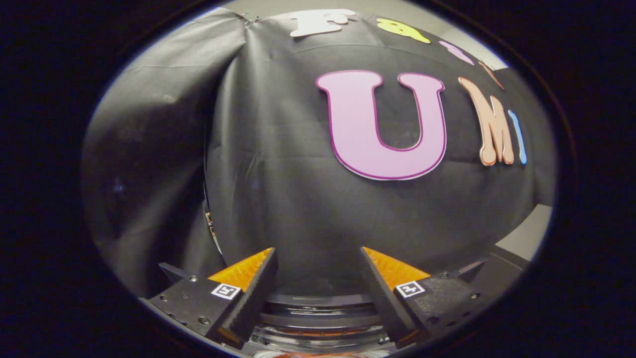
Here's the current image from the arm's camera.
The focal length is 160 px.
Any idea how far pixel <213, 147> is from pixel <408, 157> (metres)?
0.370 m

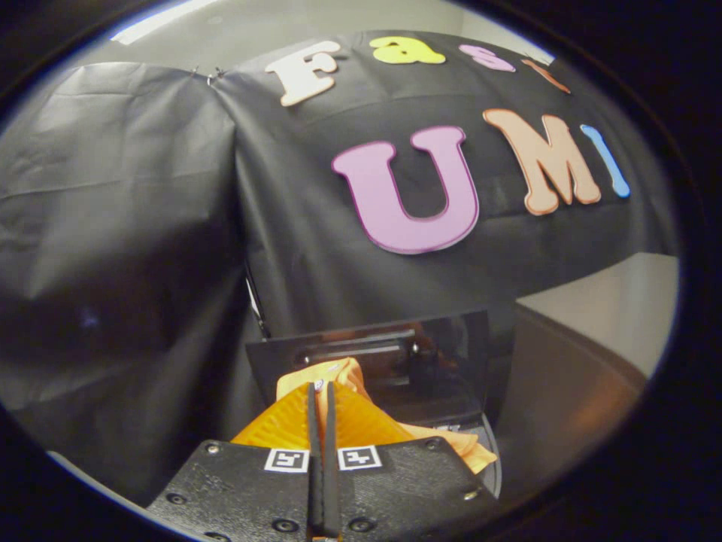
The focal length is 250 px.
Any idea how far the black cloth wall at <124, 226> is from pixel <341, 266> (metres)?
0.430 m

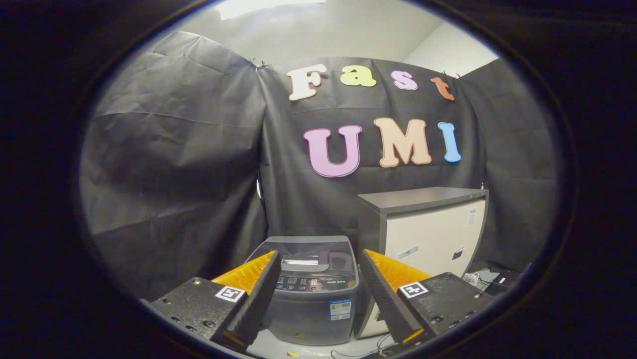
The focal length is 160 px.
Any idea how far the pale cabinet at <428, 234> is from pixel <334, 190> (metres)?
0.562 m

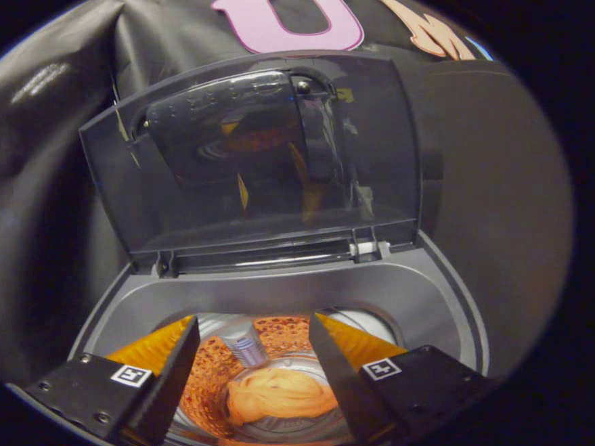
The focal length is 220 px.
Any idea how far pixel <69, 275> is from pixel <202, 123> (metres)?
0.325 m

